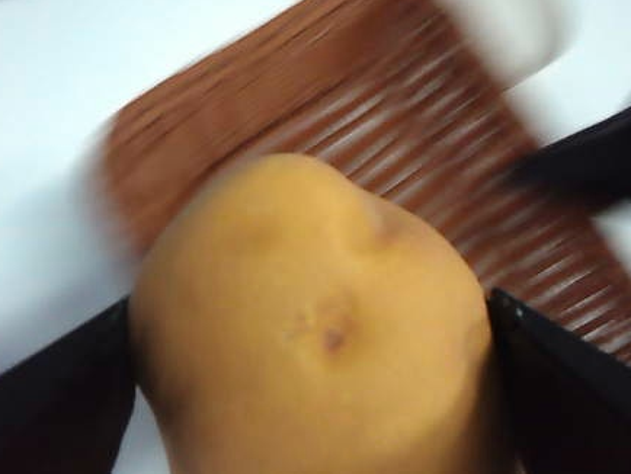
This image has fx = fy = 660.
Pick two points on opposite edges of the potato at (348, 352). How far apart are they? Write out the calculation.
Physical size ≈ 6.0 cm
Opposite edges: (148, 400), (488, 320)
Size in pixels = √((488 − 148)² + (400 − 320)²) = 349 px
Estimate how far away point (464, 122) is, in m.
0.410
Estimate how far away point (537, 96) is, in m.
0.574
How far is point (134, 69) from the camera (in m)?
0.459
